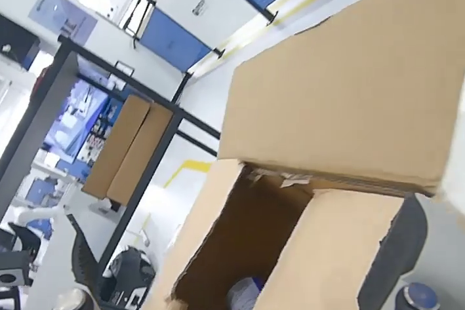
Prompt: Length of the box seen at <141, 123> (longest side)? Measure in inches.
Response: ~11.2 inches

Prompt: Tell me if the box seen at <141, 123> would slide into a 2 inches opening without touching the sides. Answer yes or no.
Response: No

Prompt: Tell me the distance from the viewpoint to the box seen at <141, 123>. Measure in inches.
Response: ~33.5 inches

